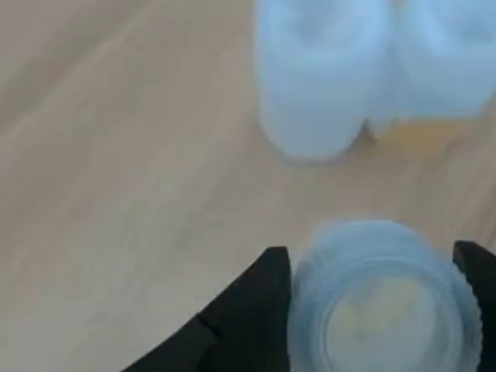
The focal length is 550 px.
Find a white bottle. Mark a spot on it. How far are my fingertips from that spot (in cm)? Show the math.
Where the fingertips would meet: pixel (366, 274), depth ≈ 11.0 cm
White bottle: pixel (323, 14), depth ≈ 11.9 cm
Forward = object depth - fingertip depth = 11.9 - 11.0 = 0.9 cm
Right of the fingertips ≈ -0.8 cm
Down from the fingertips ≈ -5.5 cm
Distance = sqrt(forward^2 + right^2 + down^2) = sqrt(0.9^2 + (-0.8)^2 + (-5.5)^2) = 5.6 cm
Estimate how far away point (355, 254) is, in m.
0.088
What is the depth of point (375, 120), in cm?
16.3
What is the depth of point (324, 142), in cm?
15.8
